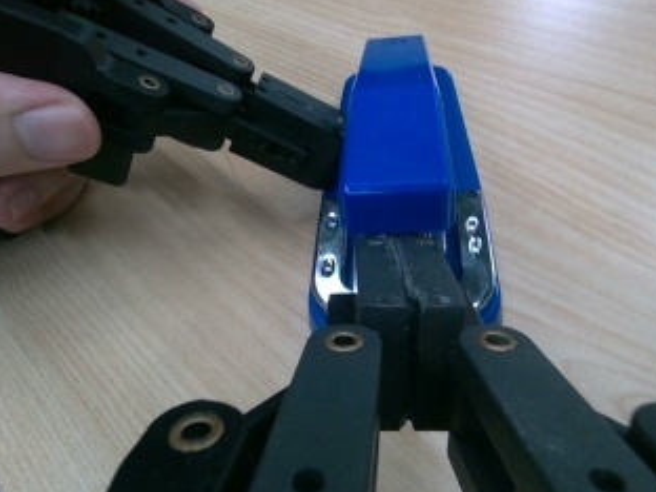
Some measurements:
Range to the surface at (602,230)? Looks like 14.7 cm.
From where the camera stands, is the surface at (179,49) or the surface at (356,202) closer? The nearer one is the surface at (356,202).
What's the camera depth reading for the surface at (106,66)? I'd estimate 11.4 cm.
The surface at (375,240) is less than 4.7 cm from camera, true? No.
